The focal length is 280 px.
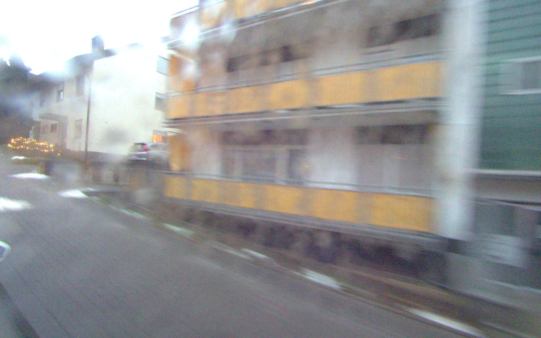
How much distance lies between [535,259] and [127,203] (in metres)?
10.3

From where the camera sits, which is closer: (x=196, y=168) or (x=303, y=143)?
(x=303, y=143)

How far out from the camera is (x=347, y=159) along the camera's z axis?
8408mm

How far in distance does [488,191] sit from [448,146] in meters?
1.52

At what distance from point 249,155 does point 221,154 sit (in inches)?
47.1

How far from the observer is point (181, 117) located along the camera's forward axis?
9.89 meters

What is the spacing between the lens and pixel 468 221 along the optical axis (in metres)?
7.15

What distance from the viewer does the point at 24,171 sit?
40.4 ft

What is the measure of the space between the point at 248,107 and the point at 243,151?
8.41 ft

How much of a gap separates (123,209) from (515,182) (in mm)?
9749

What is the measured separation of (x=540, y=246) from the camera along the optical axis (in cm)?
656

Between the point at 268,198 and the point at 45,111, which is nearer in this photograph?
the point at 268,198

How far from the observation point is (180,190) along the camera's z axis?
987 centimetres

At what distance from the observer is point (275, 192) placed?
787cm

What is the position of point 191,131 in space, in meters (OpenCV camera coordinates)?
(-3.30, -1.78, 11.43)

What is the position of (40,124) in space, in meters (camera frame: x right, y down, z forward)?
(-19.31, -4.19, 23.27)

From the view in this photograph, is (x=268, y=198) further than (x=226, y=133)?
No

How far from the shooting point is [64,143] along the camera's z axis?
68.7 feet

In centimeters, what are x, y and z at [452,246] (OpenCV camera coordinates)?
(451, 167, 694)

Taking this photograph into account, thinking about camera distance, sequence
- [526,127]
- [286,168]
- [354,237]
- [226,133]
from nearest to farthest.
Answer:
[526,127], [354,237], [286,168], [226,133]

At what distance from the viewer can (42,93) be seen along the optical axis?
23605 mm

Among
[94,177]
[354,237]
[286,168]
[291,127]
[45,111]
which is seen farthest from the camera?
[45,111]

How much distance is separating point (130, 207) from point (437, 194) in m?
7.88
